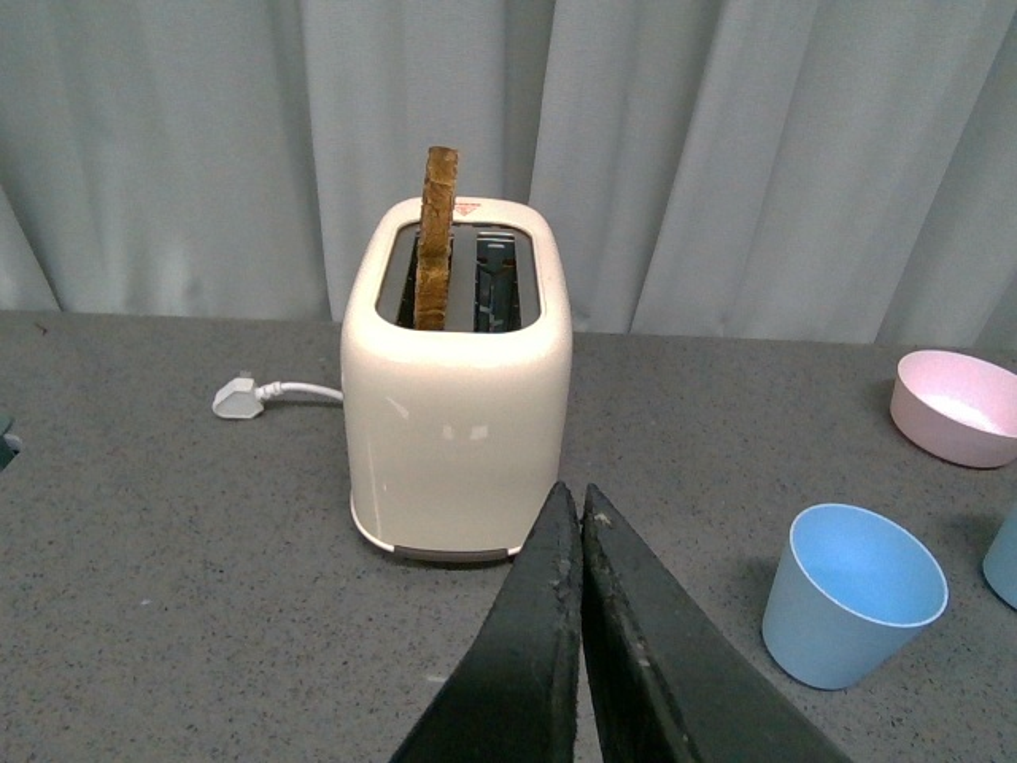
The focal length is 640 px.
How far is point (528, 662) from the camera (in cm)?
6.3
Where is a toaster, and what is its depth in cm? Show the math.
Position in the image: (460, 414)
Endpoints: (342, 379), (568, 379)
Span in pixels = 568 - 342 = 226 px
Real span: about 12.0 cm
Depth = focal length * real span / span in pixels = 640 * 12.0 / 226 = 34.0 cm
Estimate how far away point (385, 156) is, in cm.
54.9
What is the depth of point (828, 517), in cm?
35.5
